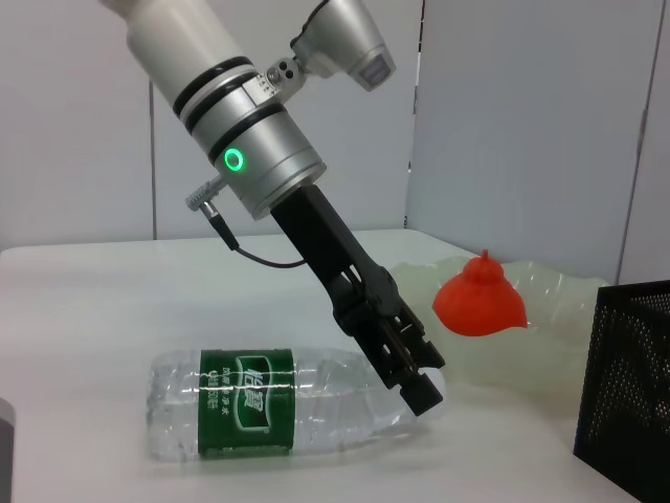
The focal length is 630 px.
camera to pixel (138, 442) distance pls 390 mm.
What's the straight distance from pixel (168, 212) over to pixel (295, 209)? 583 mm.
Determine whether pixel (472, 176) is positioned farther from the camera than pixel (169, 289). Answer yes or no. Yes.
